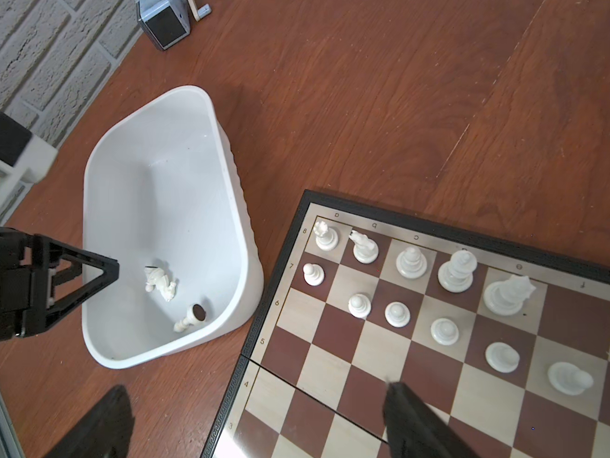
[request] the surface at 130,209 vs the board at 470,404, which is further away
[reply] The farther one is the surface at 130,209.
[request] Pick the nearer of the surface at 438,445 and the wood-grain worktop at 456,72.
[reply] the surface at 438,445
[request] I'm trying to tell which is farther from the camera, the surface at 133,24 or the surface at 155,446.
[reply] The surface at 133,24 sits farther back.
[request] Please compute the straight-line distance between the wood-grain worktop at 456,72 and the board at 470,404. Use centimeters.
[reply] approx 25.8 centimeters
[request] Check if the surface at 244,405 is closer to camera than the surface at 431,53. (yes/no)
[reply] Yes
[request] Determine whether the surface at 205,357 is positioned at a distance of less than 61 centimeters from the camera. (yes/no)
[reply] Yes
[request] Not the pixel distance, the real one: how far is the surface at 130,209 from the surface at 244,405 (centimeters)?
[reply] My estimate is 24.6 centimeters.
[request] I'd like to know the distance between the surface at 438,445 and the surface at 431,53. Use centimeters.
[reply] Just about 33.6 centimeters.
